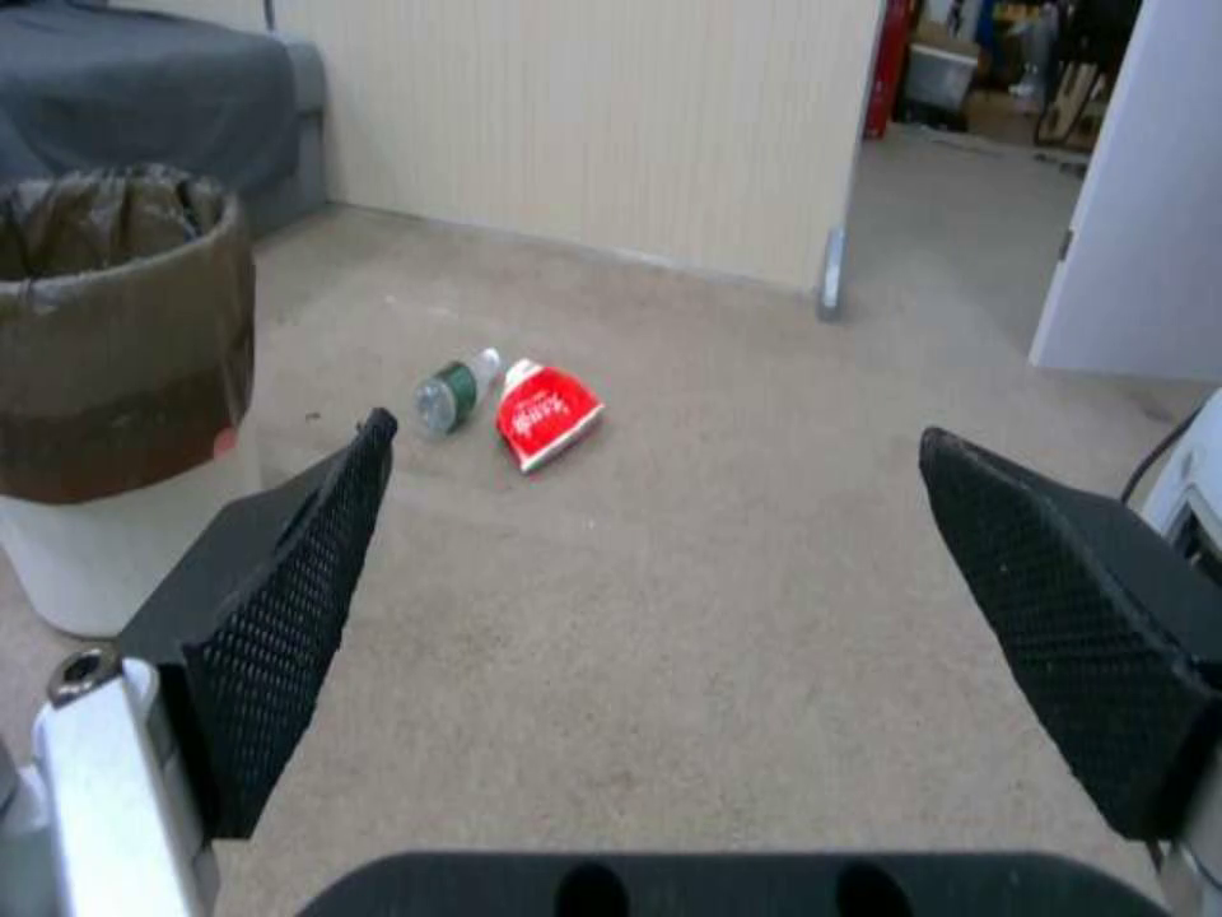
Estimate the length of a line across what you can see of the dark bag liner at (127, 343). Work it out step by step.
True size ≈ 28.5 cm
Edges: (127, 171), (127, 489)
Apparent size = 489 - 171 = 318 px
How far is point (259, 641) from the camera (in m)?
0.077
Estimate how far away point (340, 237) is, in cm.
140.1
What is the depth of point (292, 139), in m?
1.346
